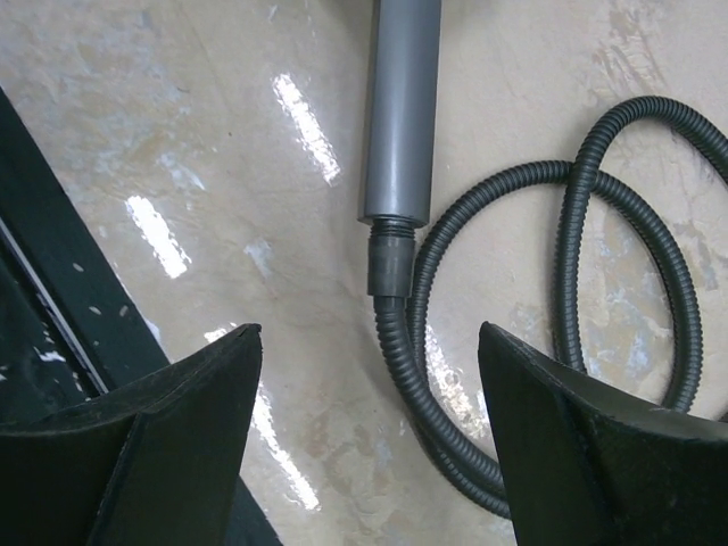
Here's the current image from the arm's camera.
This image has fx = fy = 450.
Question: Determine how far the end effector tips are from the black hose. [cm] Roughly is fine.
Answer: 14cm

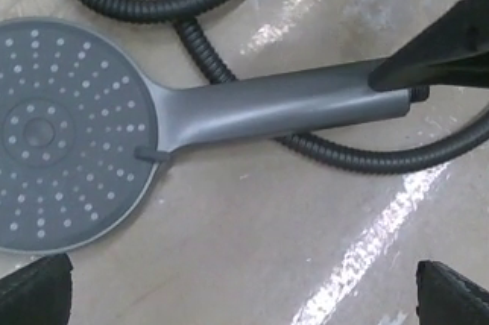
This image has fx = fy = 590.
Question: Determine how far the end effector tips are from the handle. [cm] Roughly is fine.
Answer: 17cm

